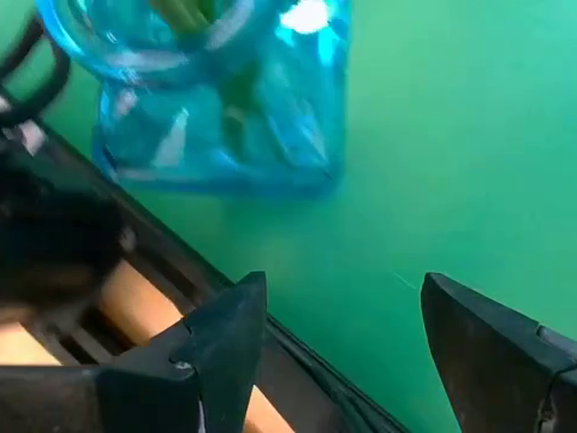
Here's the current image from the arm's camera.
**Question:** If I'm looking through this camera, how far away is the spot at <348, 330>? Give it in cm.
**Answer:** 17.9 centimeters

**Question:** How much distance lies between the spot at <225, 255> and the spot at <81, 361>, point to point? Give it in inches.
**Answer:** 3.1 inches

